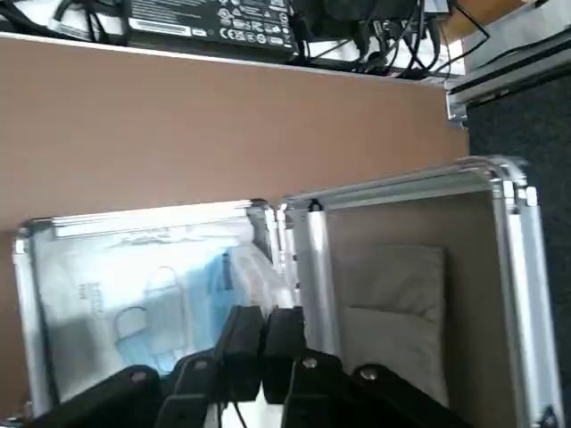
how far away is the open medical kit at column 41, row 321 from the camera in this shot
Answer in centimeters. It's roughly 20.0 cm from the lens.
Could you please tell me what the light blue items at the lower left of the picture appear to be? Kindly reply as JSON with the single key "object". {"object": "face masks"}
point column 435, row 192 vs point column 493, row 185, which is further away That would be point column 435, row 192.
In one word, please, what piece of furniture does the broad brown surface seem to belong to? Table
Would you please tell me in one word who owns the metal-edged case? Unknown
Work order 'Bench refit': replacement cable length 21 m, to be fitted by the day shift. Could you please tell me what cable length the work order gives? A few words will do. 21 m
